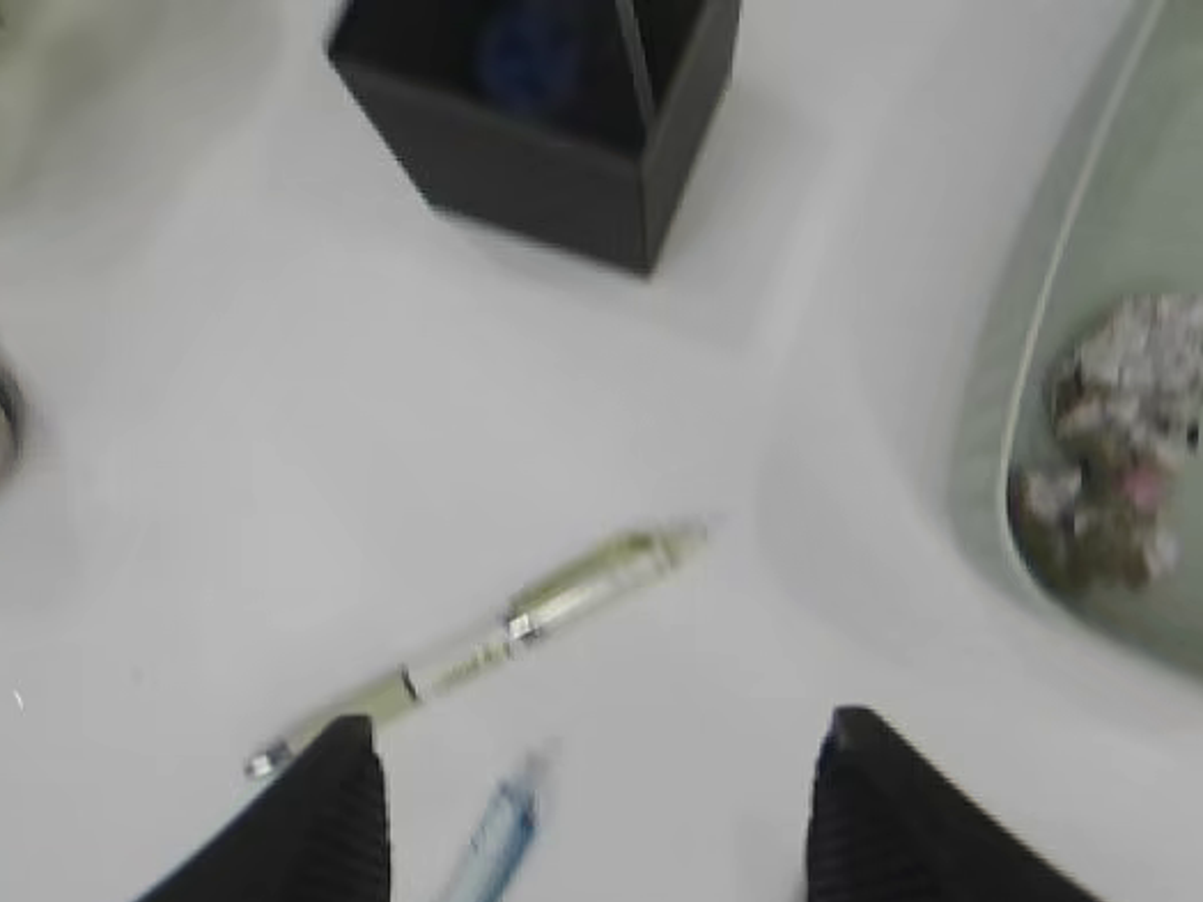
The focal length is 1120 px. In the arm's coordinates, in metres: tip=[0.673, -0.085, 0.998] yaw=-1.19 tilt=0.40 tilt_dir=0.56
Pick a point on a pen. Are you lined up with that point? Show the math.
Pen: at (630, 561)
Going straight down, the gripper lands at: (629, 570)
Gap right in the image ≈ 0.000 m
Gap up in the image ≈ 0.003 m
Image right, in the arm's axes = (cos(yaw), sin(yaw)) = (cos(-1.19), sin(-1.19)) = (0.372, -0.928)
Image up, in the arm's axes = (-sin(yaw), cos(yaw)) = (0.928, 0.372)
Move = gap right × image right + gap up × image up = 0.000 × (0.372, -0.928) + 0.003 × (0.928, 0.372) = (0.003, 0.001) m
Target = tip + move = (0.673, -0.085) + (0.003, 0.001) = (0.676, -0.084) m
Length of the move = √(0.003² + 0.001²) = 0.003 m
Lined up (within 0.02 m)? 0.003 < 0.02, so yes
